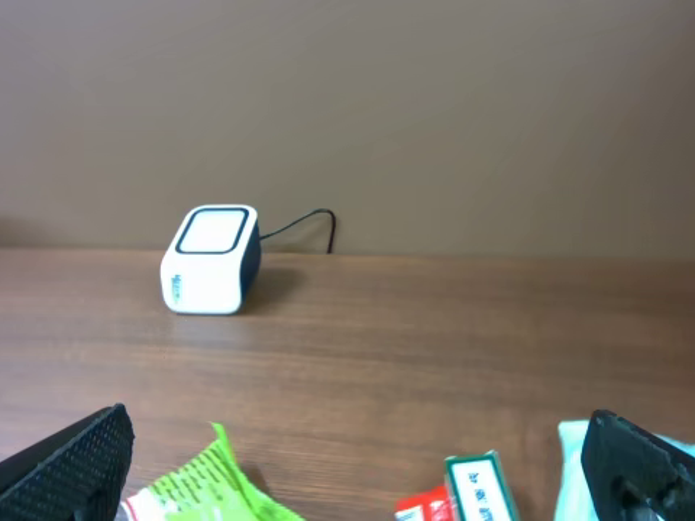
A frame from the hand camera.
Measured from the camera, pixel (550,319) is 0.47 m away.
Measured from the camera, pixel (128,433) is 0.10 m away.
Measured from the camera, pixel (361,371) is 0.41 m away.
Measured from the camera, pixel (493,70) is 0.52 m away.
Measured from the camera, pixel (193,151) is 0.63 m away.
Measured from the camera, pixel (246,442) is 0.35 m away.
